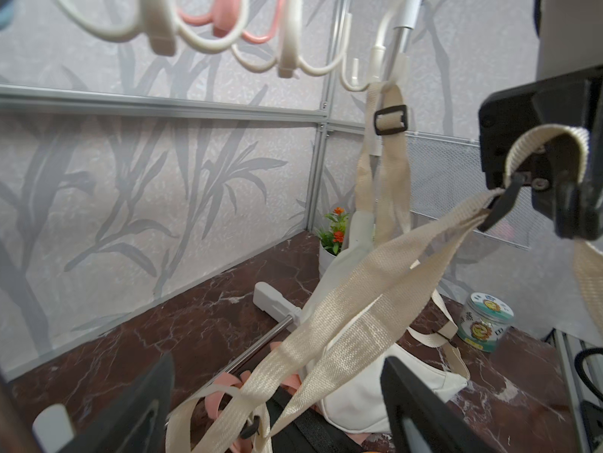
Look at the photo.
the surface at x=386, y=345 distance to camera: 16.0 cm.
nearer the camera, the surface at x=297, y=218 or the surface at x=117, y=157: The surface at x=117, y=157.
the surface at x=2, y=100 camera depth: 27.5 cm.
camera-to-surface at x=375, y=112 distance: 30.1 cm.
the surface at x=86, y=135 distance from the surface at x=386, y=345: 49.7 cm.
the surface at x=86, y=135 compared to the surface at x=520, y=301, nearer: The surface at x=86, y=135.
